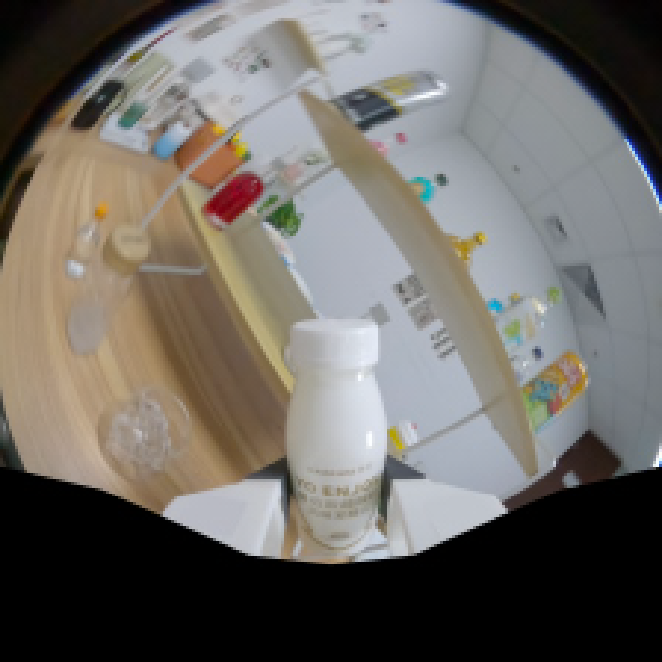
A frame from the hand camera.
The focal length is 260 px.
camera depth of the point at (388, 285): 1.98 m
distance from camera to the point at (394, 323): 2.00 m
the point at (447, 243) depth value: 0.17 m
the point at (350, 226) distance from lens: 1.98 m
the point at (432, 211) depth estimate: 1.82 m
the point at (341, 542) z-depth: 0.09 m
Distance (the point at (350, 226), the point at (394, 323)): 0.87 m
